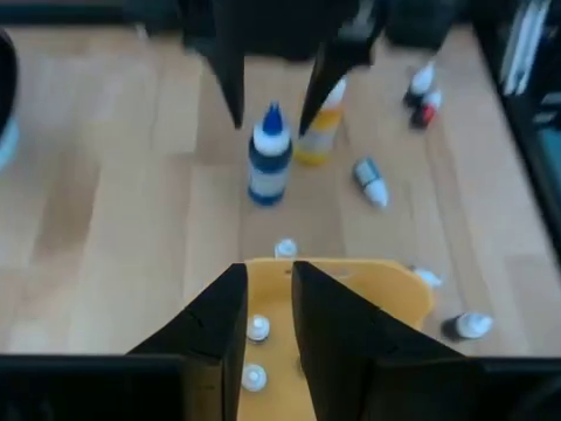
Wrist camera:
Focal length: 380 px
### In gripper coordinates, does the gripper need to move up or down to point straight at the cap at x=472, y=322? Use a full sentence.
For pointing at the cap at x=472, y=322, the required vertical shift in the gripper's frame is down.

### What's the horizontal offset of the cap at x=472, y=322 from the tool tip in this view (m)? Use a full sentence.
In the left-right direction, the cap at x=472, y=322 is displaced from the claw by 0.159 metres to the right.

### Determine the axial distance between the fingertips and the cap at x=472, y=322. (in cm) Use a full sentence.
The along-axis distance from the fingertips to the cap at x=472, y=322 works out to 13.4 centimetres.

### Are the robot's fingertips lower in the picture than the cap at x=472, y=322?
No.

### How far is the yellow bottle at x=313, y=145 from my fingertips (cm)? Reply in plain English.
Straight-line range from the fingertips to the yellow bottle at x=313, y=145: 26.3 centimetres.

